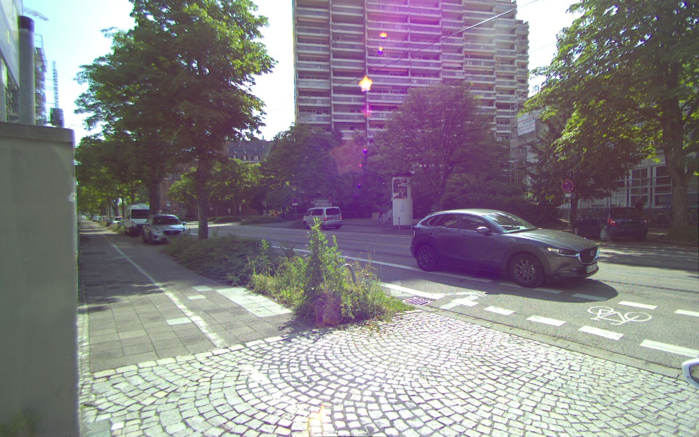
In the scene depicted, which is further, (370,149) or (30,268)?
(370,149)

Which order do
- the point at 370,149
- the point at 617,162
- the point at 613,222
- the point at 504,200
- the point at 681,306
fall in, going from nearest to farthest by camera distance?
the point at 681,306 < the point at 613,222 < the point at 617,162 < the point at 504,200 < the point at 370,149

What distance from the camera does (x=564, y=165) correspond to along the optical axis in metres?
21.0

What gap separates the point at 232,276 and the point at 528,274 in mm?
6554

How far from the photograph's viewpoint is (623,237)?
15703 millimetres

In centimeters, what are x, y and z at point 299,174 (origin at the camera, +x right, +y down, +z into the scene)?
(-531, -455, 3645)

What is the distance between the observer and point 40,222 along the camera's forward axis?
2.20m

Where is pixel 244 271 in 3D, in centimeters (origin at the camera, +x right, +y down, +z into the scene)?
(-243, 109, 810)

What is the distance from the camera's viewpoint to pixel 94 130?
71.8 ft

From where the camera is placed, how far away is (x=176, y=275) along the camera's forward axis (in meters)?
8.51

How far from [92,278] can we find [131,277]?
2.50ft

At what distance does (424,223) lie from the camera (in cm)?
1017

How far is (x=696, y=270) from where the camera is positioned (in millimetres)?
8069

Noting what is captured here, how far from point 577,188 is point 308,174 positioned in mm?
23491

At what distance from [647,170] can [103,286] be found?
32397 millimetres

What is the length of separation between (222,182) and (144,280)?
178 ft

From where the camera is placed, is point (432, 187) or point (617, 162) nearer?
point (617, 162)

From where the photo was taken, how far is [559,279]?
7.53 m

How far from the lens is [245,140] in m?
13.5

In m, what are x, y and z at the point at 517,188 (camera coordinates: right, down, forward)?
(13.09, -2.51, 28.35)

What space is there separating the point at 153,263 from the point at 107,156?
1786cm

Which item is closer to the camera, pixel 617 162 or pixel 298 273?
pixel 298 273

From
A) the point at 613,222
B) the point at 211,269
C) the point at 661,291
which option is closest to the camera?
the point at 661,291
